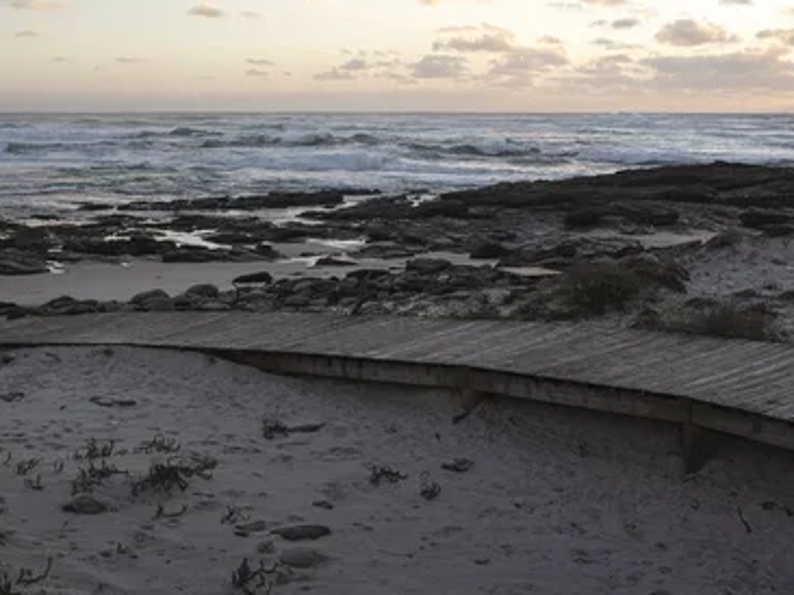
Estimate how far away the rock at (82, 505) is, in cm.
595.1
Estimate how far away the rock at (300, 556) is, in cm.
548.0
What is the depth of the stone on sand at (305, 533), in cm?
582.0
